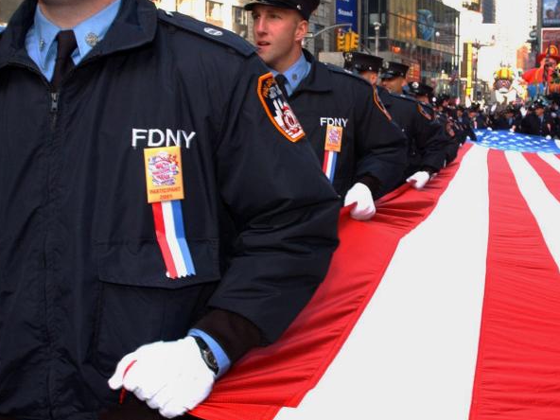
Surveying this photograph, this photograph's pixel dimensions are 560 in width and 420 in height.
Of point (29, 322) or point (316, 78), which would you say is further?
point (316, 78)

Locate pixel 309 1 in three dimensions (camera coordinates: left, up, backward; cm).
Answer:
(-17, 120, -483)

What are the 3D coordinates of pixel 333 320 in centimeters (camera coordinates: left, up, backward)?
(-18, -37, -286)

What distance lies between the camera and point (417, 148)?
7.61 metres

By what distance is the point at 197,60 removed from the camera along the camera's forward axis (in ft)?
6.57

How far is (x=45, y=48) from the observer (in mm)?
2090

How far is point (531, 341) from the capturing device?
2932 mm

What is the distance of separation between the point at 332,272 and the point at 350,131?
67.3 inches

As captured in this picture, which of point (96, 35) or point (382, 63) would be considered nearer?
point (96, 35)

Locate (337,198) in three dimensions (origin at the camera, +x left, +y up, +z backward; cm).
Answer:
(-14, 3, -204)

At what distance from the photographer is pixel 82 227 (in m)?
1.89

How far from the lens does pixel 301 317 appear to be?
266 centimetres

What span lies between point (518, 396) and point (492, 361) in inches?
9.8

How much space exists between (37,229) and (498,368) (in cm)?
153

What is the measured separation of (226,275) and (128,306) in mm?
228

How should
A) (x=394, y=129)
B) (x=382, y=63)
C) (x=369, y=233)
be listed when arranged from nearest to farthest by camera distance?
(x=369, y=233), (x=394, y=129), (x=382, y=63)

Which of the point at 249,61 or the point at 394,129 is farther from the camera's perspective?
the point at 394,129

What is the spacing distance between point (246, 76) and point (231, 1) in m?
68.4

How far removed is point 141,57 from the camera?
199 centimetres

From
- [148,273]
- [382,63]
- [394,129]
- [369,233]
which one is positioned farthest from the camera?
[382,63]

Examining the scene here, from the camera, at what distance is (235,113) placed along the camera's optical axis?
6.48ft

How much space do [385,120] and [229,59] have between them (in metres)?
2.97

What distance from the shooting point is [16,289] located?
1925mm
